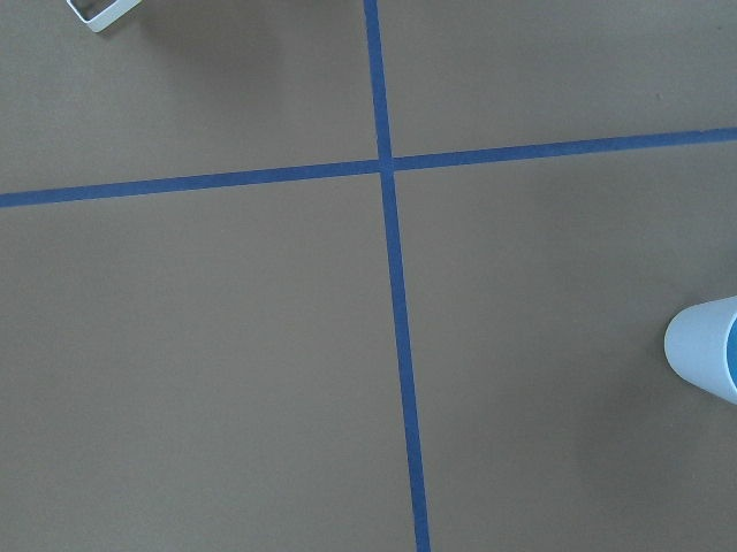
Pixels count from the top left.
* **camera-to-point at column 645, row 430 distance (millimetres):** 386
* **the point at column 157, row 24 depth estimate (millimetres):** 395
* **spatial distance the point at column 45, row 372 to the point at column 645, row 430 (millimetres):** 435
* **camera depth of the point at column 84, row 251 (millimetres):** 389
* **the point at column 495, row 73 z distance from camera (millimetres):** 394
